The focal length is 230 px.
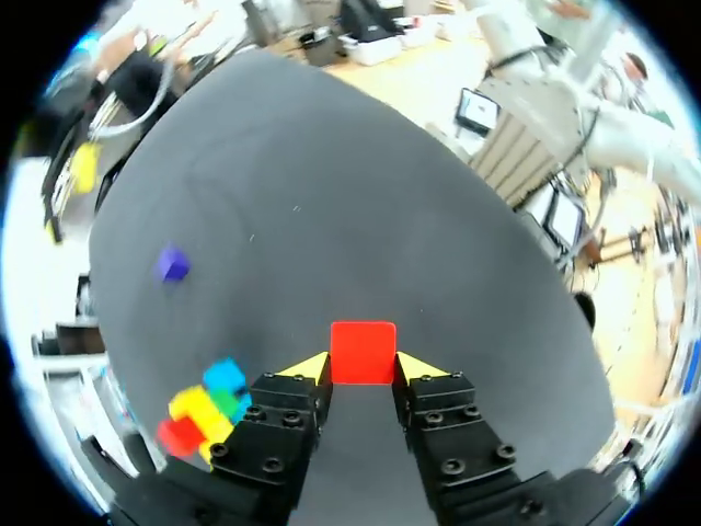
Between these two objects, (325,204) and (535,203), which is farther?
(535,203)

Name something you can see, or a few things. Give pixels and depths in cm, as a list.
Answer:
- red cube [362, 349]: 10.9 cm

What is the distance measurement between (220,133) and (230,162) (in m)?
0.080

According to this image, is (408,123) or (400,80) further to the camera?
(400,80)

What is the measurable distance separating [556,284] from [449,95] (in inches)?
59.37

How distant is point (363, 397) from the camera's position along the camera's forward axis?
19.5 centimetres

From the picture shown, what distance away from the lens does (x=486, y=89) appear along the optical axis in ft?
0.978

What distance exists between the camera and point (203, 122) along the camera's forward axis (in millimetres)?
270

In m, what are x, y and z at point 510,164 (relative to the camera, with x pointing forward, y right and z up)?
(0.436, 0.365, 0.252)

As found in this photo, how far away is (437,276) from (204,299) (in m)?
0.255

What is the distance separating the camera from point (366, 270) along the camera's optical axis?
213 millimetres

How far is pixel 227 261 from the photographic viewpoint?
22.5 cm

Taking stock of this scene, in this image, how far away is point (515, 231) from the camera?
206 mm

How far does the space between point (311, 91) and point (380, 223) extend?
23.5cm

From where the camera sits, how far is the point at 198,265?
22.8cm

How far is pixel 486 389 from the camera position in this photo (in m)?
0.185

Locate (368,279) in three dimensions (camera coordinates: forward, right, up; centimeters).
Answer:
(21.1, 0.7, -1.1)

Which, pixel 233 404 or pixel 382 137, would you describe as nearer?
pixel 233 404
